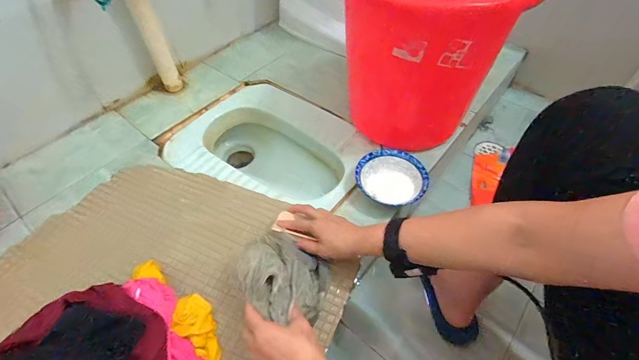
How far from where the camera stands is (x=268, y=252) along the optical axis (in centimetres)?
47.8

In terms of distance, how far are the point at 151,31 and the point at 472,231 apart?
0.828 m

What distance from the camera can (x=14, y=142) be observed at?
73.3 cm

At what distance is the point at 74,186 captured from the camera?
682 millimetres

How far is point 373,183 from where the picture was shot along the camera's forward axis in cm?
66.2

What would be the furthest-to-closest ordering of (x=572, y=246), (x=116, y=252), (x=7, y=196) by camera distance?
(x=7, y=196)
(x=116, y=252)
(x=572, y=246)

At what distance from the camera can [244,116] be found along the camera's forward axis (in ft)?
2.805

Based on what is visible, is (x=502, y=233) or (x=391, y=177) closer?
(x=502, y=233)

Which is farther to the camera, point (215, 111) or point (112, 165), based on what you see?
point (215, 111)

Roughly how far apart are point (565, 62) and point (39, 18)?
136.6 centimetres

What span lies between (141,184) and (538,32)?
1.091m

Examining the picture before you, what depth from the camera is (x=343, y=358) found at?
0.598 metres

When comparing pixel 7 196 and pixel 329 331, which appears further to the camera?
pixel 7 196

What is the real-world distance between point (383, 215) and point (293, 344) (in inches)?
12.86

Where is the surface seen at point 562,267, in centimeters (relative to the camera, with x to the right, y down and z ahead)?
(23.7, 8.5, 30.2)

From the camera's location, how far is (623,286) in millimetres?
267

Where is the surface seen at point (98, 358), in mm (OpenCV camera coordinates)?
(-271, 218, 379)

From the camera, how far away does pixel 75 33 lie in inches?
28.45

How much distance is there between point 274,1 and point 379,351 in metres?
1.014

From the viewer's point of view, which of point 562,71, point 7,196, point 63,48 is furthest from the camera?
point 562,71

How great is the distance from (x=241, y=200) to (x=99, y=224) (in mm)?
287

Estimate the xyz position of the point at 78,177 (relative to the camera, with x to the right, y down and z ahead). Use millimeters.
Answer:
(-539, -6, 695)

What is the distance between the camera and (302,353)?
1.150 feet
